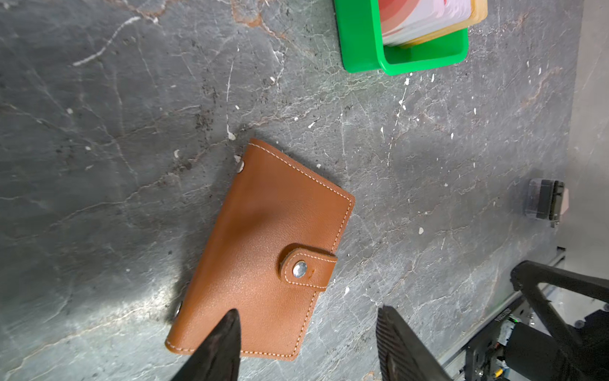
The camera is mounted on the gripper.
The grey floor seen at x=74, y=167 sits 4.2 inches from the camera.
The spot at x=431, y=106 sits 8.8 inches from the camera.
The spot at x=213, y=256 sits 4.9 inches from the camera.
The wallet seen at x=265, y=242 sits 5.3 inches from the camera.
The spot at x=544, y=76 sits 14.0 inches from the camera.
The spot at x=280, y=179 sits 5.3 inches from the camera.
Between the spot at x=397, y=38 and the spot at x=454, y=259, the object deeper in the scene is the spot at x=454, y=259.
